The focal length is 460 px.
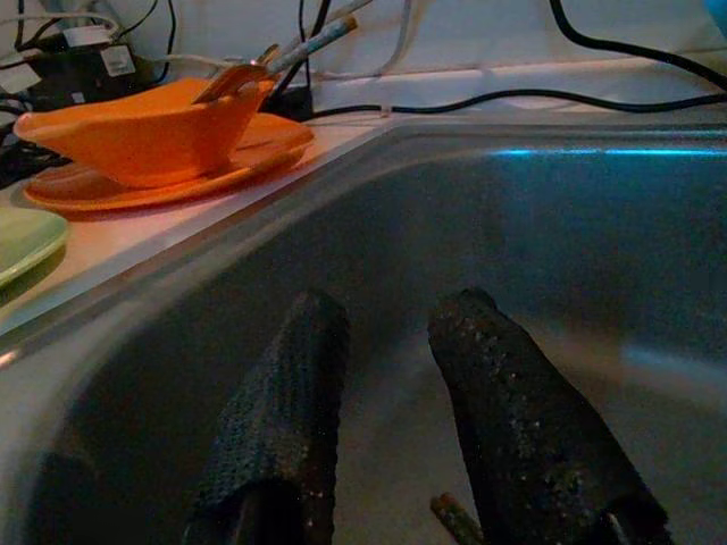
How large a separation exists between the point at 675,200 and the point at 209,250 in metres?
0.270

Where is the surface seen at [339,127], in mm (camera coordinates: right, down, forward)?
(-19, -133, 423)

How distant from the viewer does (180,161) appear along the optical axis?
31.5 centimetres

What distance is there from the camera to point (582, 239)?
0.306 m

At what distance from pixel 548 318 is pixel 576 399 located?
0.982ft

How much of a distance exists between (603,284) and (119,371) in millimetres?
296

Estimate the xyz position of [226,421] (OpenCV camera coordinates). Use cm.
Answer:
(-1.9, 2.2, 6.6)

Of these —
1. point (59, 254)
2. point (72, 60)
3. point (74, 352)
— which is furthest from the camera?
point (72, 60)

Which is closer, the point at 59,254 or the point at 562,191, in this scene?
the point at 59,254

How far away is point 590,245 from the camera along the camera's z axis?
1.000 feet

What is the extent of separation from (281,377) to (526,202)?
0.282m

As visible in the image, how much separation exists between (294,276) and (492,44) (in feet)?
0.870

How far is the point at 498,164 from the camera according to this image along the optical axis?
0.312m

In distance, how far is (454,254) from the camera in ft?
1.094

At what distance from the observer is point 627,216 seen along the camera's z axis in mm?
286

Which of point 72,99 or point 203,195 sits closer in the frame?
point 203,195

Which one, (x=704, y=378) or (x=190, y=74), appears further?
(x=190, y=74)

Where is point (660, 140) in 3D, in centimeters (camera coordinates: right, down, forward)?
(18.2, -7.9, 27.2)

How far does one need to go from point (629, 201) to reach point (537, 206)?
0.181 ft

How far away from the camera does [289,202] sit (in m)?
0.279

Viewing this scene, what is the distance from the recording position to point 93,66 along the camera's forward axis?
21.93 inches

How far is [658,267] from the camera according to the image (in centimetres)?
28.9

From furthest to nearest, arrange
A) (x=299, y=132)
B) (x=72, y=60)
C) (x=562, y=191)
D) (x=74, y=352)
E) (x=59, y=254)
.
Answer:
(x=72, y=60) > (x=299, y=132) > (x=562, y=191) > (x=59, y=254) > (x=74, y=352)
